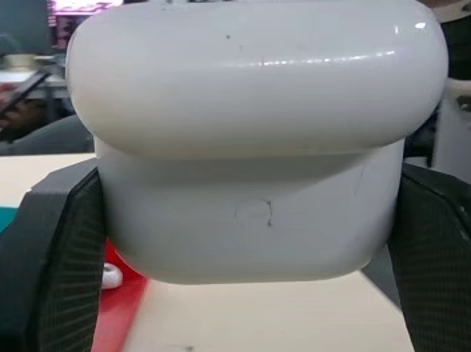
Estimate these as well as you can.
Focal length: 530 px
Input: What's the grasp width for the white case at [259, 142]?
(1) 4.9 centimeters (2) 10.7 centimeters (3) 23.2 centimeters
Output: 1
Input: What's the range from the camera to the white case at [259, 142]?
(1) 11.2 centimeters (2) 7.6 centimeters
Output: 2
